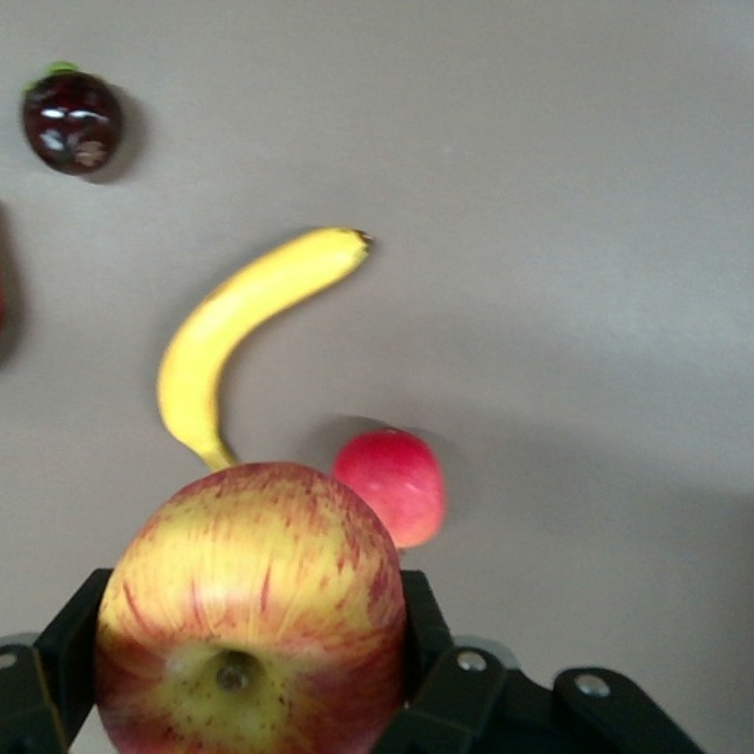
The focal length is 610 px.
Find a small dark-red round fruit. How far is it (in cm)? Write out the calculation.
Location: (73, 123)
Edge pixels: (34, 149), (112, 94)
Size in pixels = √((112 - 34)² + (149 - 94)²) = 95 px
True size ≈ 5.8 cm
Depth = focal length · true size / size in pixels = 610 · 5.8 / 95 = 37.2 cm
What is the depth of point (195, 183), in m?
0.408
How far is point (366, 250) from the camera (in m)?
0.388
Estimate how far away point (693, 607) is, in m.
0.450
